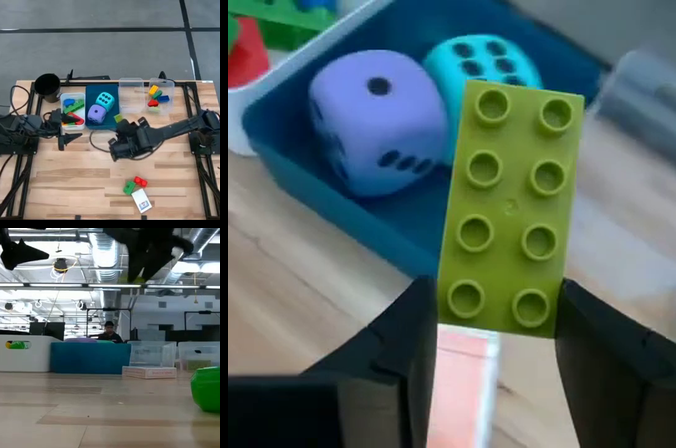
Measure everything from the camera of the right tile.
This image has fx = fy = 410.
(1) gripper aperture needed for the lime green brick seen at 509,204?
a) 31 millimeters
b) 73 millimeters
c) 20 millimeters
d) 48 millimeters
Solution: a
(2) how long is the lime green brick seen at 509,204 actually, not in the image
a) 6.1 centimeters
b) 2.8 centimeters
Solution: a
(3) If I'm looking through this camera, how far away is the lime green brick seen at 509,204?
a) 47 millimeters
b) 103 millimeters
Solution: b
